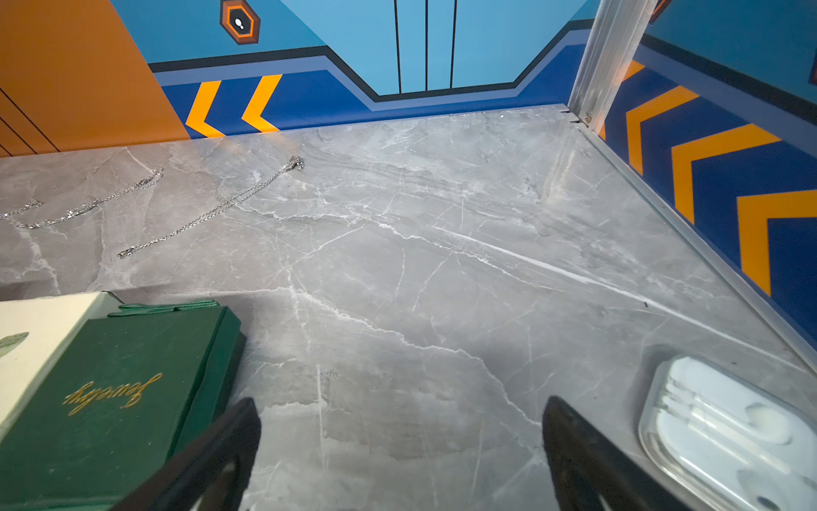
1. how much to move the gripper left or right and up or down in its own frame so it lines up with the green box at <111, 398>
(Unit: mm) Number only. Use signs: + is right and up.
-143, -37
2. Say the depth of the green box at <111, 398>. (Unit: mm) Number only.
141
